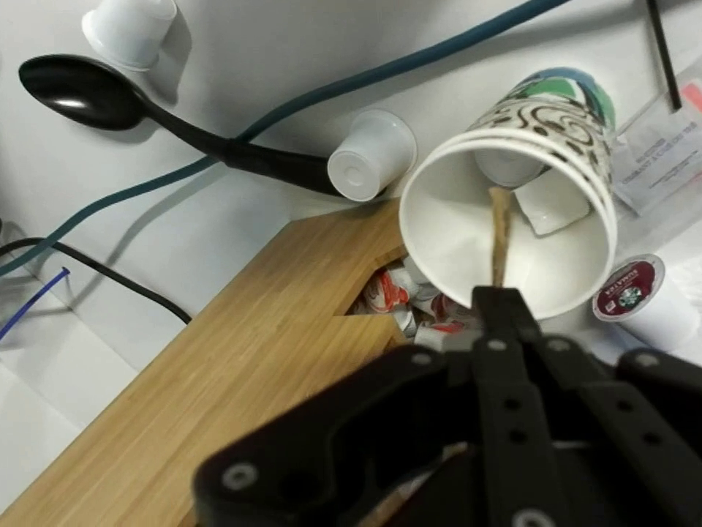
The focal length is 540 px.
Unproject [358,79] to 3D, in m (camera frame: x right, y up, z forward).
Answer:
(0.005, 0.111, 0.325)

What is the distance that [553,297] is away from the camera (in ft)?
0.750

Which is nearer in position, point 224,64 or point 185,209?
point 224,64

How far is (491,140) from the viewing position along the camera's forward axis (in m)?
0.191

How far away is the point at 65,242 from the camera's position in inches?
24.62

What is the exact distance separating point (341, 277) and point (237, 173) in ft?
0.545

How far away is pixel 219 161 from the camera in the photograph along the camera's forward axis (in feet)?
1.425

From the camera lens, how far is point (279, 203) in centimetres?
43.1

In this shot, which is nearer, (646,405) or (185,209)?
(646,405)

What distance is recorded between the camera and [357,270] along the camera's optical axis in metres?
0.313

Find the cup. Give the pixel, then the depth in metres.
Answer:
[447, 212], 0.246 metres

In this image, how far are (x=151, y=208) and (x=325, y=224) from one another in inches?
7.99

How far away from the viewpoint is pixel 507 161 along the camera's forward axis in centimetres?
24.7

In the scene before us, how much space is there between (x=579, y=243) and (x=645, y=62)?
4.12 inches

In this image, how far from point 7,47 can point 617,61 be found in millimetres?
471

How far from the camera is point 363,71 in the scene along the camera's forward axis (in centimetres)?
32.5

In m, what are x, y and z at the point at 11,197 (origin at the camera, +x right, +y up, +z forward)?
(-0.369, 0.071, 0.620)

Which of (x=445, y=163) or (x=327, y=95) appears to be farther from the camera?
(x=327, y=95)
